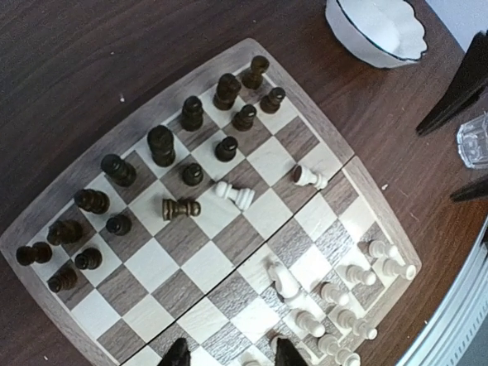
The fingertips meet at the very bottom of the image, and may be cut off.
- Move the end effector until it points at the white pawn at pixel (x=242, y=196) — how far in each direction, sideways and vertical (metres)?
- Right: 0.006 m / up: 0.012 m.
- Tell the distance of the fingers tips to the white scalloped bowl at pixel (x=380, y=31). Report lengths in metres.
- 0.381 m.
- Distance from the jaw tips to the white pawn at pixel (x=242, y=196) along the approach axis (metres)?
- 0.118 m.
